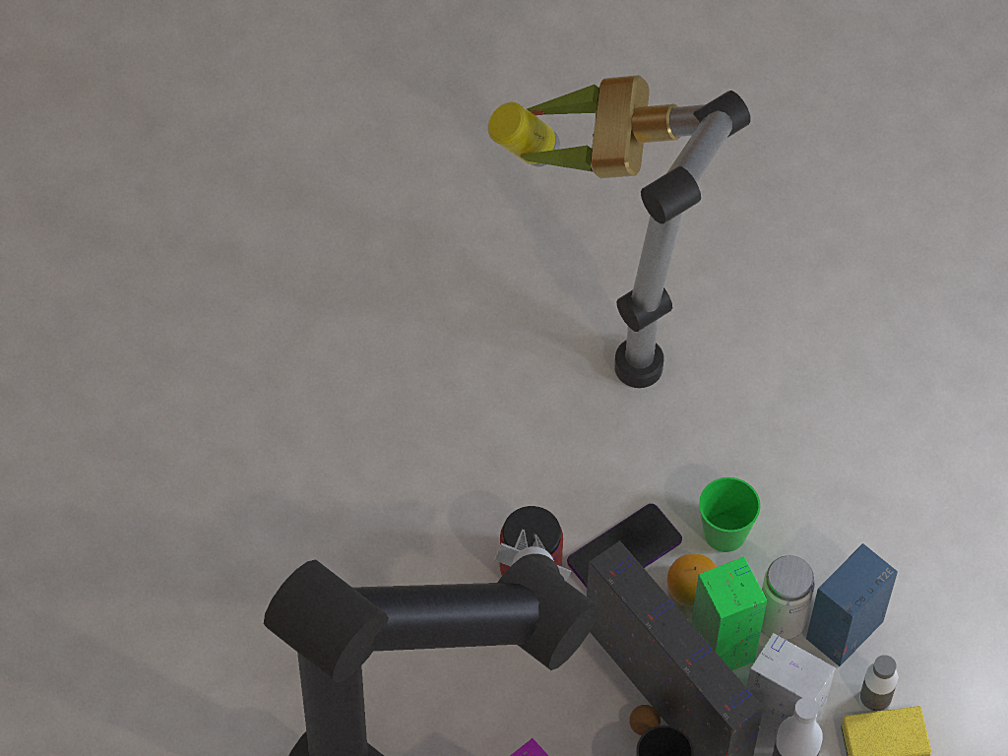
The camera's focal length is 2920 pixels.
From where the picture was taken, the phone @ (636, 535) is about 416 cm away.
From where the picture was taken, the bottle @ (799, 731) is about 382 cm away.
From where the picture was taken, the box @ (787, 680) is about 389 cm away.
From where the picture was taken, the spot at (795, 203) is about 445 cm away.
